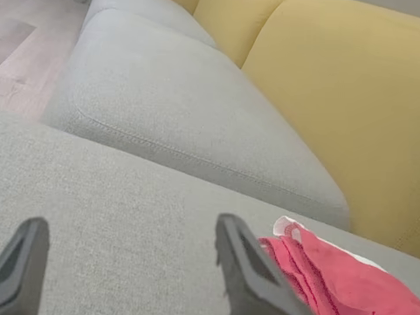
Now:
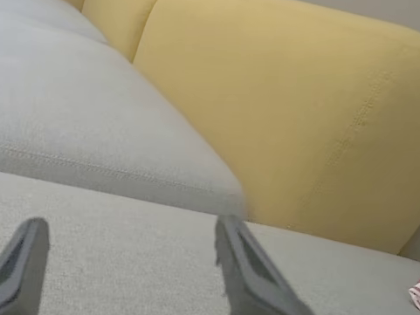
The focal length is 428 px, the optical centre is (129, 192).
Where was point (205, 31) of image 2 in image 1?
[324, 45]
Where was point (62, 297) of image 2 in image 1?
[192, 261]
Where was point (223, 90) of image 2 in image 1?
[336, 104]
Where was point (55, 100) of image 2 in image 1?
[175, 97]
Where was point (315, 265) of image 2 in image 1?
out of view
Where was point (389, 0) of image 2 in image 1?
out of view
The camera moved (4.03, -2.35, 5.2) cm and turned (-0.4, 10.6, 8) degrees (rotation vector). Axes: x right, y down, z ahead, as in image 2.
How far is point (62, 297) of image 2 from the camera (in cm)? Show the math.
Same point in image 1: (192, 261)
Lens distortion: small
Without the rotation = (192, 261) rotated by (0.4, -10.6, -8) degrees = (121, 253)
Parallax in x = 121 - 62 = 59 px
Pixels from centre = 121 - 129 = -8 px
Depth = (focal length · move right - pixels from centre · move ahead) / parallax = (428 · 4.03 - (-8) · 5.2) / 59 = (1724.84 - (-41.6)) / 59 = 1766.44 / 59 = 29.9 cm
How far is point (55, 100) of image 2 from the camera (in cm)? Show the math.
Same point in image 1: (175, 97)
Lens distortion: small
Without the rotation = (175, 97) rotated by (0.4, -10.6, -8) degrees = (82, 94)
Parallax in x = 82 - 55 = 27 px
Pixels from centre = 82 - 129 = -47 px
Depth = (focal length · move right - pixels from centre · move ahead) / parallax = (428 · 4.03 - (-47) · 5.2) / 27 = (1724.84 - (-244.4)) / 27 = 1969.24 / 27 = 72.9 cm
